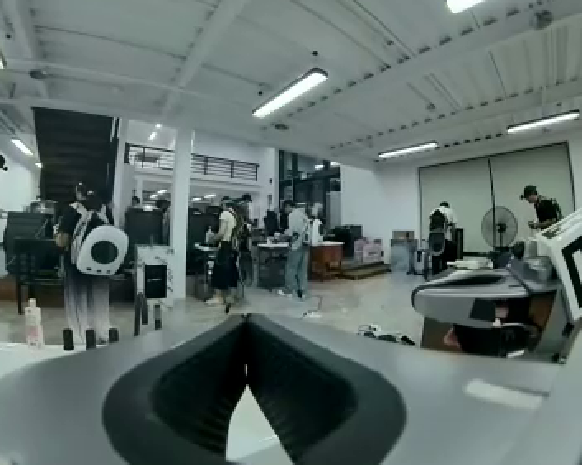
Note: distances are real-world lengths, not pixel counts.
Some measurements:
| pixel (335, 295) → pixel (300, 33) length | 12.2 feet. |
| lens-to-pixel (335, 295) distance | 13.7 feet. |
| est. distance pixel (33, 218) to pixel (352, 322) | 14.5 feet. |
